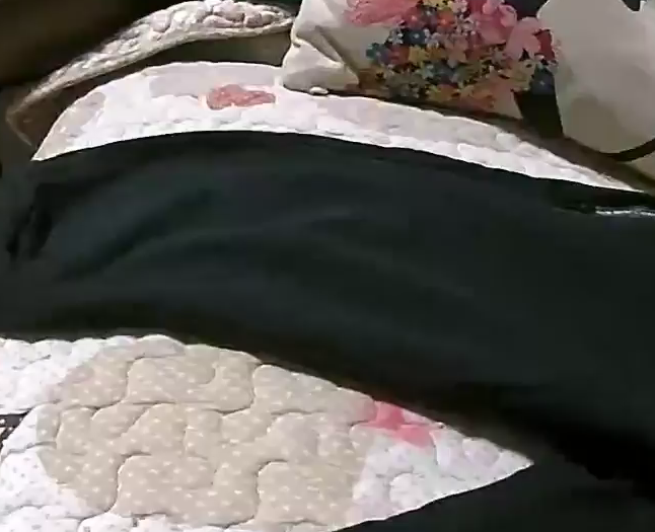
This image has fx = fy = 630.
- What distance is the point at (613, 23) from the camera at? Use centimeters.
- 38.2 cm
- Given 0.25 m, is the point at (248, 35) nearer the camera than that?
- no
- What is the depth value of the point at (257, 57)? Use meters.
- 0.475 m
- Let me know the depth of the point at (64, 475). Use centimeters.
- 18.9 cm
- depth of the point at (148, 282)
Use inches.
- 9.9 in
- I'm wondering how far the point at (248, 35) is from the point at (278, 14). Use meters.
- 0.033 m
